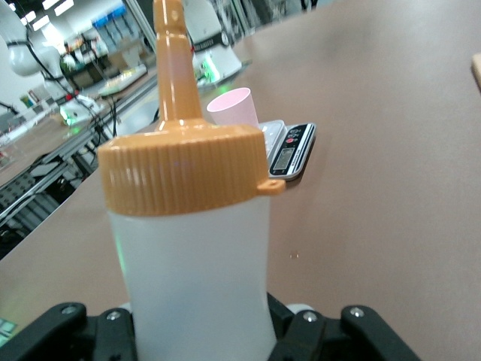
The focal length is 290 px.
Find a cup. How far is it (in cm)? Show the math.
Location: (233, 108)
Endpoints: (211, 116), (254, 106)
Apparent size = √((254 − 211)² + (116 − 106)²) = 44 px
True size ≈ 7.0 cm
Depth = focal length × true size / apparent size = 290 × 7.0 / 44 = 46.1 cm
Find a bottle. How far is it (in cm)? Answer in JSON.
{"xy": [189, 187], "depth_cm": 7.3}
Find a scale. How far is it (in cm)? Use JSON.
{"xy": [288, 143], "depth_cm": 49.1}
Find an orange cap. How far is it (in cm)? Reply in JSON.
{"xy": [194, 165], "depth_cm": 7.3}
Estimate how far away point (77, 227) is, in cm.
60.8
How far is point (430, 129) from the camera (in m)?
0.411
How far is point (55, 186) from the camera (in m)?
1.367
